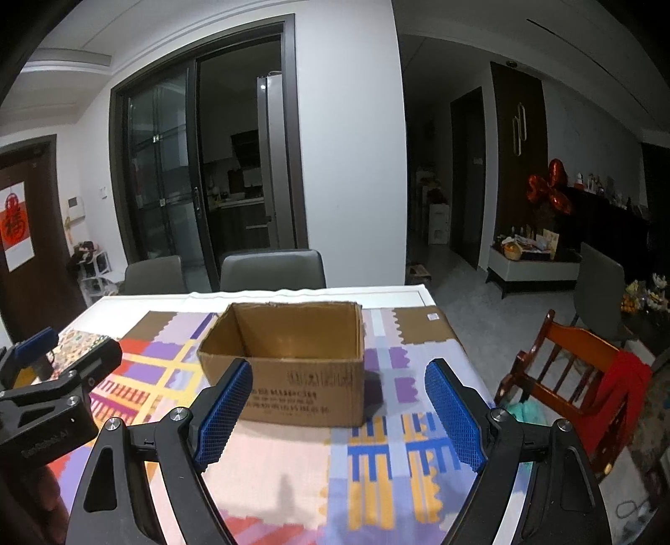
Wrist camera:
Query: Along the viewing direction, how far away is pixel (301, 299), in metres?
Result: 0.77 m
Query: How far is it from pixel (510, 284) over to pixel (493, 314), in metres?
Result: 0.49 m
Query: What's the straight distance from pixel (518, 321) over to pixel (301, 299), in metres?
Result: 1.85 m
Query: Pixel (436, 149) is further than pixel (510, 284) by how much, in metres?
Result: 1.21 m
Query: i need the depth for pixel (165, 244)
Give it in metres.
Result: 1.67 m
